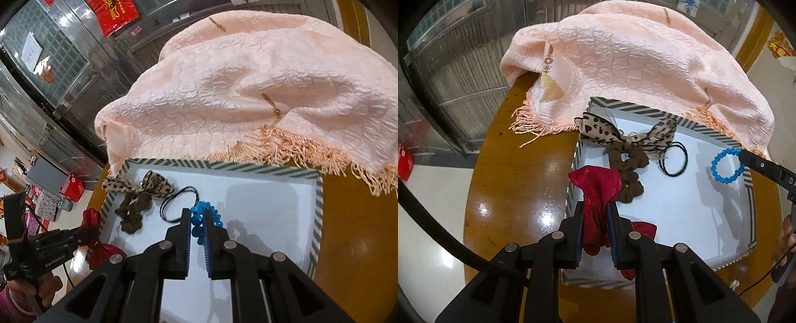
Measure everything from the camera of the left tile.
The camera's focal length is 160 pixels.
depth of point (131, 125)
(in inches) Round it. 14
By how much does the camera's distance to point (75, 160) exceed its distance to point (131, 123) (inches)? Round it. 44
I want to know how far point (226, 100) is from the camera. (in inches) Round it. 9
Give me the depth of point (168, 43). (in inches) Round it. 15
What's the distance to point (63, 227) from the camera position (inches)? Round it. 72
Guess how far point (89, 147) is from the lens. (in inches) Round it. 44
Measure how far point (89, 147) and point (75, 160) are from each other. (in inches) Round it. 24
